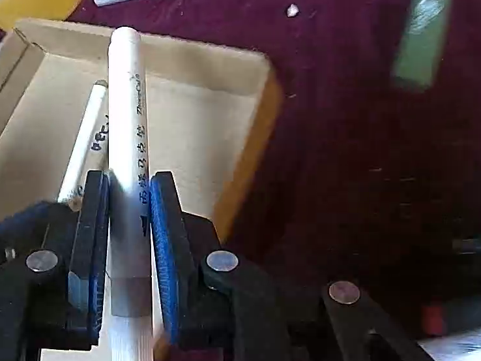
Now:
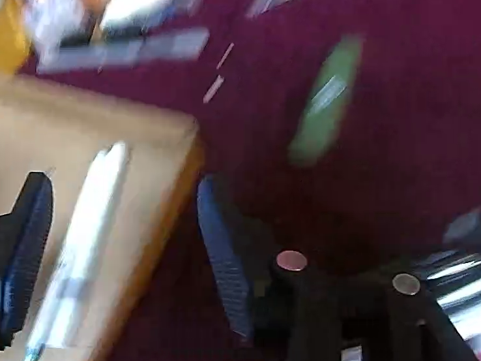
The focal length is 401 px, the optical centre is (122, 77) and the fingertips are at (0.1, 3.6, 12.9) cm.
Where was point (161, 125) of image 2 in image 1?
[230, 62]
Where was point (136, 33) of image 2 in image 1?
out of view
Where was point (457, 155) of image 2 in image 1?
out of view
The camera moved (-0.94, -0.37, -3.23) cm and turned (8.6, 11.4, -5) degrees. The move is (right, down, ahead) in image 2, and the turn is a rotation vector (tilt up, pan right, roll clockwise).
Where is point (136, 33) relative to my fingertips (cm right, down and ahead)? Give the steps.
In image 1: out of view, so can't triangulate
Depth: about 31.8 cm
Right of the camera = (x - centre x) * depth / focal length = (136 - 122) * 31.8 / 401 = 1.1 cm
Down from the camera = (y - centre y) * depth / focal length = (33 - 77) * 31.8 / 401 = -3.5 cm
Offset = (right, down, depth) - fingertips = (1.1, -3.5, 31.8) - (0.1, 3.6, 12.9) = (1.0, -7.1, 18.9) cm
Between the fingers? no
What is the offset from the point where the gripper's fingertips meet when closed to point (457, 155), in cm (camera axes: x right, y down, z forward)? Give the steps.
In image 1: out of view, so can't triangulate
Depth: about 17.0 cm
Right of the camera: about 19.6 cm
Down from the camera: about 4.5 cm
Offset = (right, down, depth) - fingertips = (19.6, 4.5, 17.0) - (0.1, 3.6, 12.9) = (19.5, 0.9, 4.1) cm
Between the fingers? no
